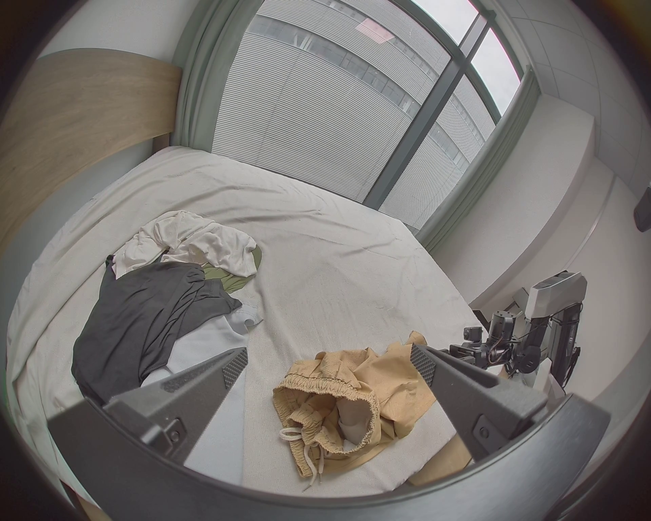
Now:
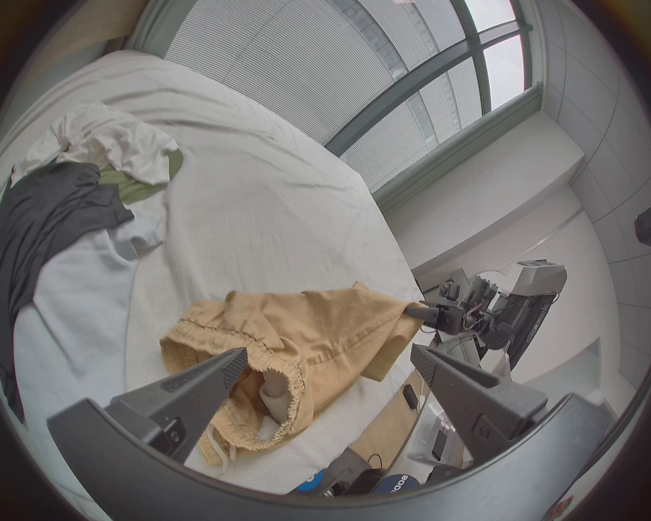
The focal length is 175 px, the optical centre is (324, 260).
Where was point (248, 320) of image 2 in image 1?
[338, 370]
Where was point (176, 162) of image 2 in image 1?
[257, 256]
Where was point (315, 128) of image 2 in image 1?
[351, 186]
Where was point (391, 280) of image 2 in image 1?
[448, 320]
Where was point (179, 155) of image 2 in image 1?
[258, 249]
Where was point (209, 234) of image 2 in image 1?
[294, 309]
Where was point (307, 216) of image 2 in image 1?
[363, 279]
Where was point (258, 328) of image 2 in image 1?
[345, 375]
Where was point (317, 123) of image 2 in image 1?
[351, 180]
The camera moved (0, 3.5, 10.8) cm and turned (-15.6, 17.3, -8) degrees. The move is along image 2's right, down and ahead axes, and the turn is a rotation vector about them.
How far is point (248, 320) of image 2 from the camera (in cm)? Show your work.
In image 1: (338, 370)
Lens distortion: too large to triangulate
Depth by eye ≈ 16.5 cm
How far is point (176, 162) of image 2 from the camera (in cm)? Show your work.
In image 1: (257, 256)
Lens distortion: too large to triangulate
Depth by eye ≈ 25.5 cm
